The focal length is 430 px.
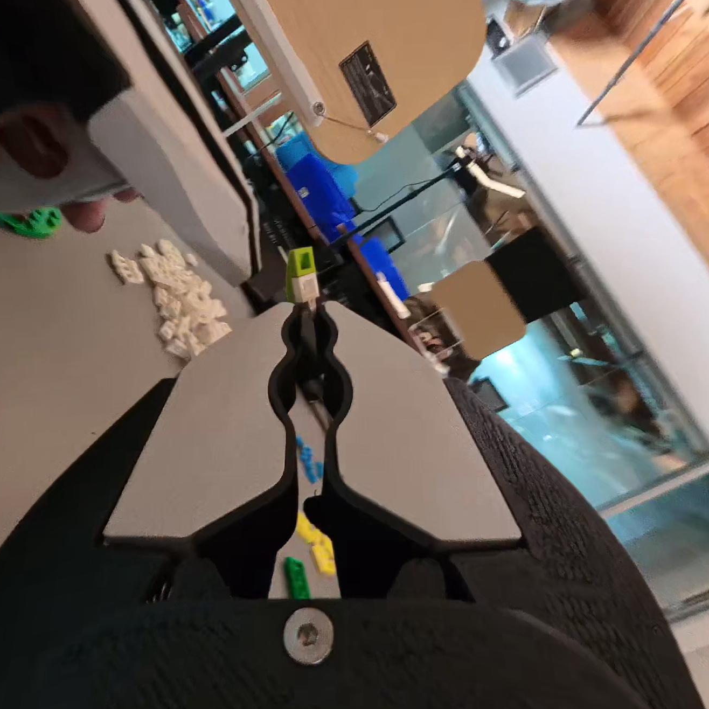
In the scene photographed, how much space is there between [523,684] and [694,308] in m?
4.46

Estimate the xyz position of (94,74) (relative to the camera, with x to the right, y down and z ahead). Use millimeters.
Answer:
(-53, -57, 80)

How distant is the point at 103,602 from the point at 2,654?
0.037ft

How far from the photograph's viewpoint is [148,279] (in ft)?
0.91

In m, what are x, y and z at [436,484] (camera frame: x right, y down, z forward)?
(0.013, 0.021, 0.075)

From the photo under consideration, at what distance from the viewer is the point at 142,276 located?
0.848 feet

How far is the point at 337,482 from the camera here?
0.241ft

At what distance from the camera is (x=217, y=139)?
12.3cm

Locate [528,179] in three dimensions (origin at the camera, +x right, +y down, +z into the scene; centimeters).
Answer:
(146.3, -152.5, 382.9)

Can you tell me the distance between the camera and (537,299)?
1.58 m

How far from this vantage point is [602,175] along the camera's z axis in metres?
3.66

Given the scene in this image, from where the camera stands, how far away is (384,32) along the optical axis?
1.382 feet

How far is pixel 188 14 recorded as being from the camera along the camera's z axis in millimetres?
1767

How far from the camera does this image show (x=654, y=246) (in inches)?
143.76
